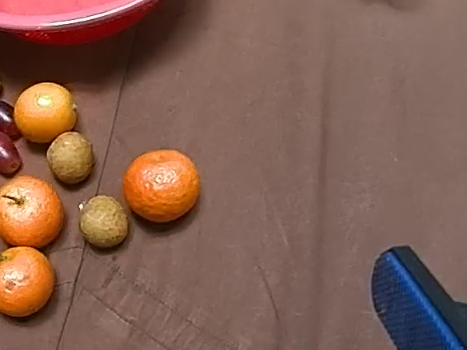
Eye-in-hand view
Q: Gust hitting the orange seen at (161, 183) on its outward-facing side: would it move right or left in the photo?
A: right
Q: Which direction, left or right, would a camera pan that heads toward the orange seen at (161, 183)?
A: left
